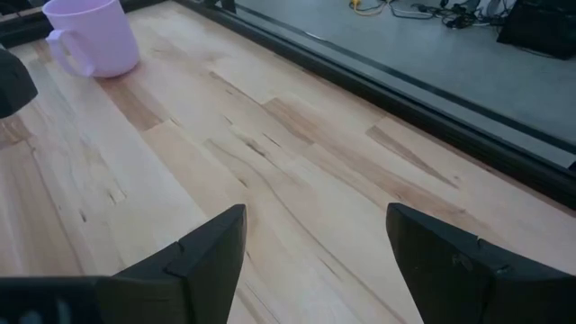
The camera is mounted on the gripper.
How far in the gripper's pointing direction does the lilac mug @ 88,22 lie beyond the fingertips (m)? 0.288 meters.
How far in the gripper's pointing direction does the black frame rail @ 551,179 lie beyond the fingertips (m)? 0.131 meters.
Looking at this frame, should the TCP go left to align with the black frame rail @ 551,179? No.
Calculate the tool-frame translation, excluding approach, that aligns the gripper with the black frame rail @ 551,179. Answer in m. 0.213 meters to the right, 0.044 meters down.
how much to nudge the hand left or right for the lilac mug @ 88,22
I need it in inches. 9.9 inches to the left.
